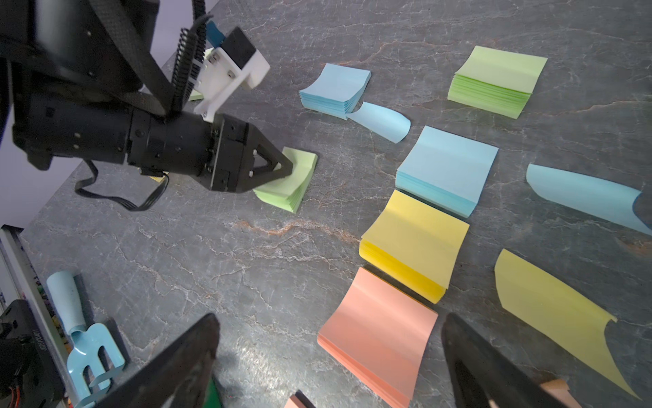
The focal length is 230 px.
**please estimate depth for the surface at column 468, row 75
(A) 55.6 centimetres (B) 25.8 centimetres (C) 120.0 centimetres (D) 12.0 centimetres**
B

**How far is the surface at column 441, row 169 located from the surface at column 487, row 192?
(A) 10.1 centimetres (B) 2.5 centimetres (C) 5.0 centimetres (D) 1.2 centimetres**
C

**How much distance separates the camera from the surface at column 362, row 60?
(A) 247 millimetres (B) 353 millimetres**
B

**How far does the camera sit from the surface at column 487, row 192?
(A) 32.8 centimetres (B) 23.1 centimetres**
B

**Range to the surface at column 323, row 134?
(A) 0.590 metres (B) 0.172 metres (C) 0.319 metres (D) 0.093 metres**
C

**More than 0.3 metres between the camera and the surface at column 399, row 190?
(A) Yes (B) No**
B

